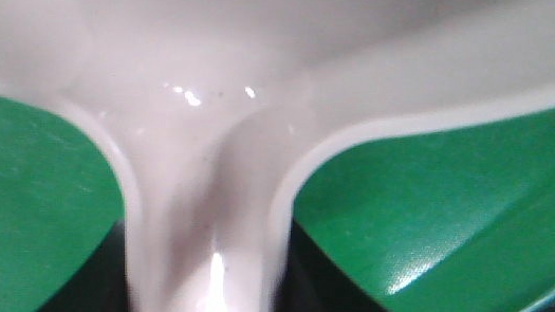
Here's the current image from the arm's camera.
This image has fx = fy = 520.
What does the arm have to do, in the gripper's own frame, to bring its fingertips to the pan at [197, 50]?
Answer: left by 0.001 meters / up by 0.044 meters / forward by 0.013 meters
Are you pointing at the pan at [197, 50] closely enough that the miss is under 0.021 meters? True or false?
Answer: false
